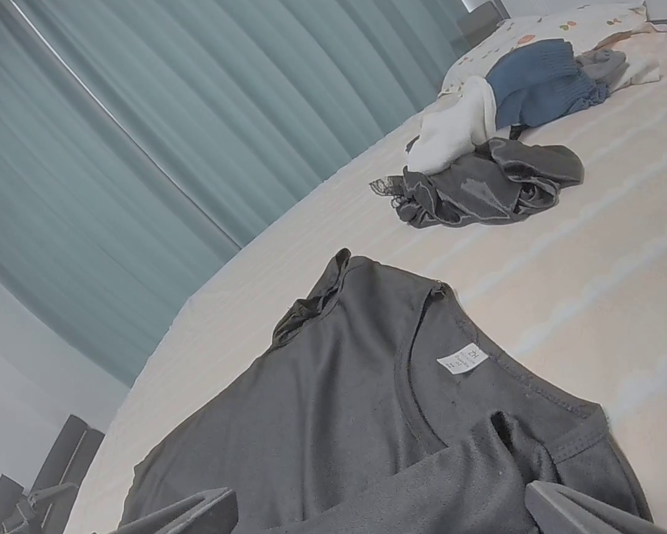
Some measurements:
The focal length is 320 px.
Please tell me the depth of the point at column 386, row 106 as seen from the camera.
approximately 154.5cm
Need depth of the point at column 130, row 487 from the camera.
approximately 42.9cm
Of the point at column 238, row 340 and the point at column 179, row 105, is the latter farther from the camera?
yes
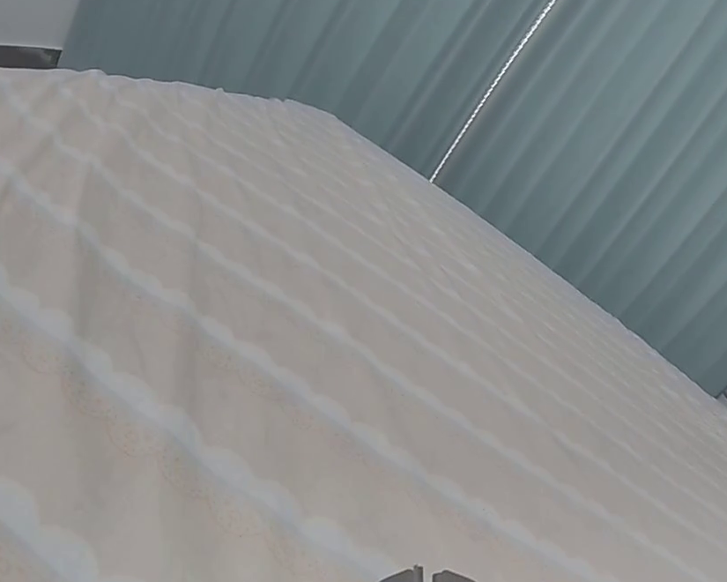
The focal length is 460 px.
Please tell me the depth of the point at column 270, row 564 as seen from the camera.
approximately 17.2cm
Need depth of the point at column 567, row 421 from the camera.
approximately 42.6cm
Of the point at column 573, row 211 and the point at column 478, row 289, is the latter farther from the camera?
no
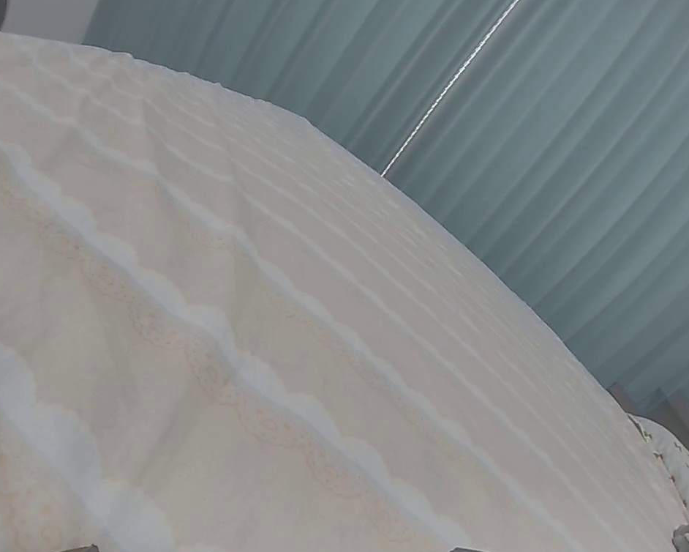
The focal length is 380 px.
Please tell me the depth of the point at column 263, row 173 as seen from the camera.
approximately 39.0cm
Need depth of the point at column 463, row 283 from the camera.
approximately 61.9cm
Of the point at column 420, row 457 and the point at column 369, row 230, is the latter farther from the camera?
yes
